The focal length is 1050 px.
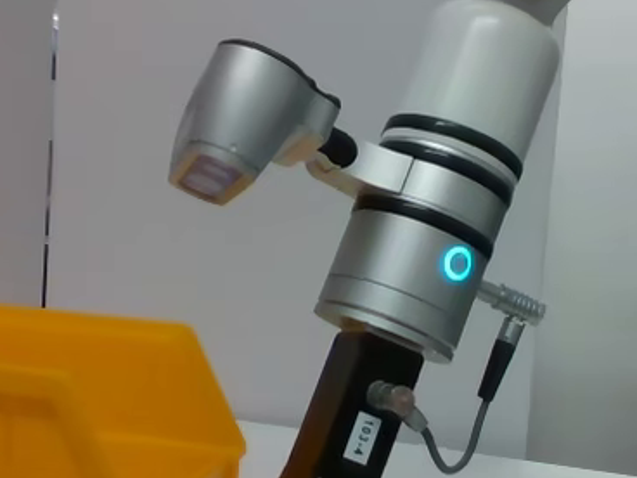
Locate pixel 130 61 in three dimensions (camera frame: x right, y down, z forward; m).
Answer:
(-0.151, -0.143, 0.864)

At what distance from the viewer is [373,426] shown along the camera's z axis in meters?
0.400

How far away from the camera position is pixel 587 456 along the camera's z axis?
287.8cm

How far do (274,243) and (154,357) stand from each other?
0.312 metres

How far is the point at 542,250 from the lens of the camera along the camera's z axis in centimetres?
80.4

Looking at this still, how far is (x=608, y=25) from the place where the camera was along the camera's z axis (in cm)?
274.3

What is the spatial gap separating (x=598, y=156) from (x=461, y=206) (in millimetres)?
2472

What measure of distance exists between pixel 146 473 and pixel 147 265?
34.9cm

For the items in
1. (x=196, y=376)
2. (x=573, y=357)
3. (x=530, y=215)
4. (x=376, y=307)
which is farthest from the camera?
(x=573, y=357)

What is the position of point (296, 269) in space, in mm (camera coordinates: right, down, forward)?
(-17, 24, 849)

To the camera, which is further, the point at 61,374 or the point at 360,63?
the point at 360,63

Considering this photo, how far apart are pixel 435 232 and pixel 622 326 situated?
2.537m

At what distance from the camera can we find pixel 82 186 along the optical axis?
2.895 ft

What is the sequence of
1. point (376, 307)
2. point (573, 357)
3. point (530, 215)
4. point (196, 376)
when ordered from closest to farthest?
point (376, 307)
point (196, 376)
point (530, 215)
point (573, 357)

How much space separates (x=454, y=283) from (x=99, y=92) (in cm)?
53.4

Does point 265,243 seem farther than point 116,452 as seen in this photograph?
Yes

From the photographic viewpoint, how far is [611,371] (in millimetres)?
2839

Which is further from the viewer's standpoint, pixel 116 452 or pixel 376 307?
pixel 116 452

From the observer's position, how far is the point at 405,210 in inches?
16.25

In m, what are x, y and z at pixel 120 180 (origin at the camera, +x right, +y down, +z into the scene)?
(-0.162, -0.047, 0.875)

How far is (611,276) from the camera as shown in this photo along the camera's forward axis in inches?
110.49

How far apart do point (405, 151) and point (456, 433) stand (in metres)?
0.457

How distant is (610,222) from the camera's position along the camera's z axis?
2792mm
